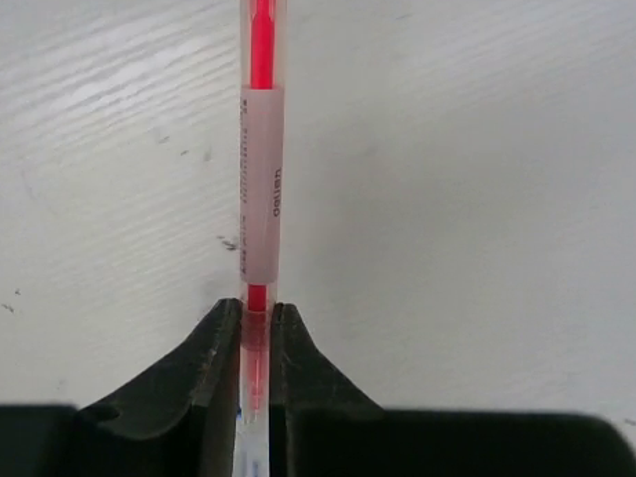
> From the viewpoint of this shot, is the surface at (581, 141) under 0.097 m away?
No
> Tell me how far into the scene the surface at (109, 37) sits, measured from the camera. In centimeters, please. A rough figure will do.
21
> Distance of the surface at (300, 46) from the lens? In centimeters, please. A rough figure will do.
22
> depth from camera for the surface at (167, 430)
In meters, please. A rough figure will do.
0.06
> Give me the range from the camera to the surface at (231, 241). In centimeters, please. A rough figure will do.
23
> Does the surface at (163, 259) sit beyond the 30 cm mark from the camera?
No
